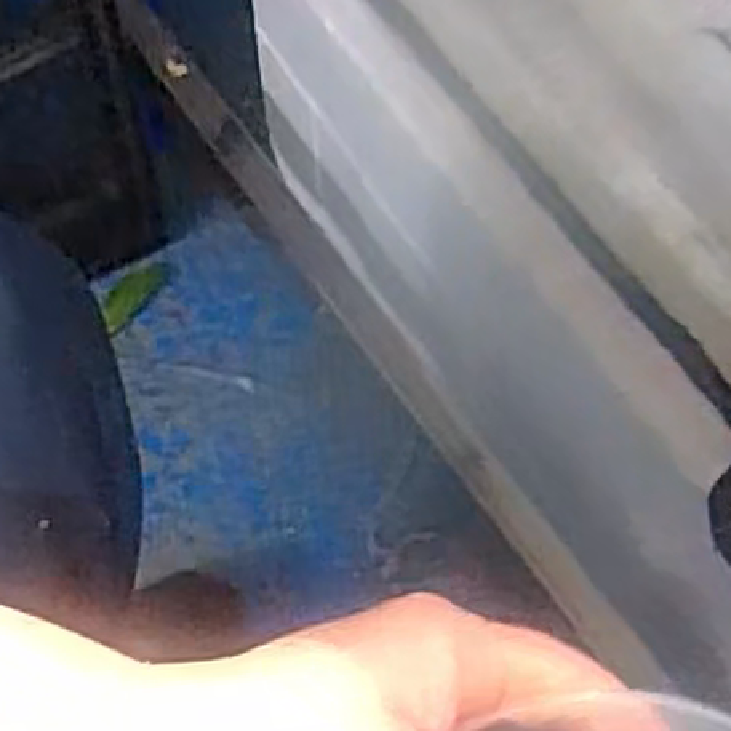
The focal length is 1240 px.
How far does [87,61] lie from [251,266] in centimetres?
20.6

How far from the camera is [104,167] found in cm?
96.4

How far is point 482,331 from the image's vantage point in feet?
2.537

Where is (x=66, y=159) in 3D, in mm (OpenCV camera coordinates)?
(-229, -157, 961)

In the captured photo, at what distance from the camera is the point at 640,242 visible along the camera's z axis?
1.943ft

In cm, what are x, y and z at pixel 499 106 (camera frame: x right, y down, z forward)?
(6.9, -13.2, 63.8)

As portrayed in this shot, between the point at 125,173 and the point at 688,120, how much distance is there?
1.582ft

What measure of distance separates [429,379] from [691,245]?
34.3cm

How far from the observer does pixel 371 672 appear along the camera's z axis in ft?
0.954

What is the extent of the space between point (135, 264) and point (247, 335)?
114 mm

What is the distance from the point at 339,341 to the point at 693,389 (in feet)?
1.327

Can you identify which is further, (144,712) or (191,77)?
(191,77)

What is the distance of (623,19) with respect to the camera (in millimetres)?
657

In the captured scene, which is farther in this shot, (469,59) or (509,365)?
(509,365)

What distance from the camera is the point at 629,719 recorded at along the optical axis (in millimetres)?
309

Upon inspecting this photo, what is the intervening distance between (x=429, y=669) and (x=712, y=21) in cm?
45.7

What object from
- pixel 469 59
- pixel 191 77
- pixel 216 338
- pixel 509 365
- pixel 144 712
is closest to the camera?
pixel 144 712

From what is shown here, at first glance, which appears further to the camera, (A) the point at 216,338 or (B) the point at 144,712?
(A) the point at 216,338

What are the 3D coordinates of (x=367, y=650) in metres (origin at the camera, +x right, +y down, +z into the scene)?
(0.000, 0.069, 0.296)

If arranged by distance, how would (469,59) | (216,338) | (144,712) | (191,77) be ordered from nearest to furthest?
(144,712) < (469,59) < (191,77) < (216,338)

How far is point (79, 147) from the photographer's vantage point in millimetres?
949

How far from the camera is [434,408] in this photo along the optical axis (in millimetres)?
909

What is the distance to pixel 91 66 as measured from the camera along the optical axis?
2.869ft
